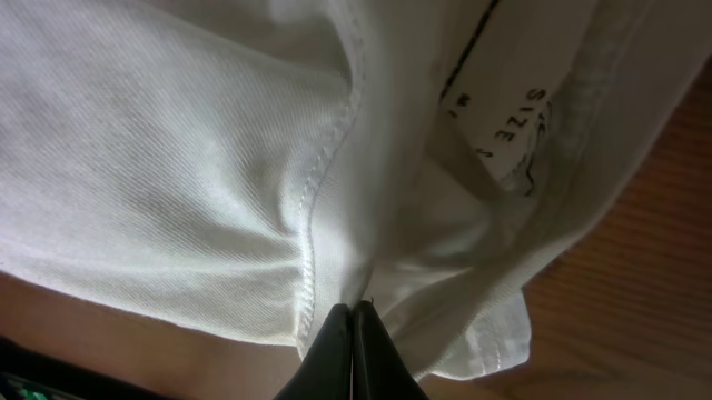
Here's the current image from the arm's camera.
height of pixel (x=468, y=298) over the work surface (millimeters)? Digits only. 27
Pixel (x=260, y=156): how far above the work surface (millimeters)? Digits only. 25
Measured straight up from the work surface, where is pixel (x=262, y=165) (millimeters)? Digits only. 25
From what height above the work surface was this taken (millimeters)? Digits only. 121
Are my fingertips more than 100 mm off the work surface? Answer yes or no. No
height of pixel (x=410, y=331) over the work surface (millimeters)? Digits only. 36
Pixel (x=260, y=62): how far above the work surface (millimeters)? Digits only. 17
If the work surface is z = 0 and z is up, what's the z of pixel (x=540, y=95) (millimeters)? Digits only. 0
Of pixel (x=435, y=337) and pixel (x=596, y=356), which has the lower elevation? pixel (x=596, y=356)
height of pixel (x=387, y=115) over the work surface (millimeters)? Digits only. 18
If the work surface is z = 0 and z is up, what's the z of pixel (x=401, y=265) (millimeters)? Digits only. 24
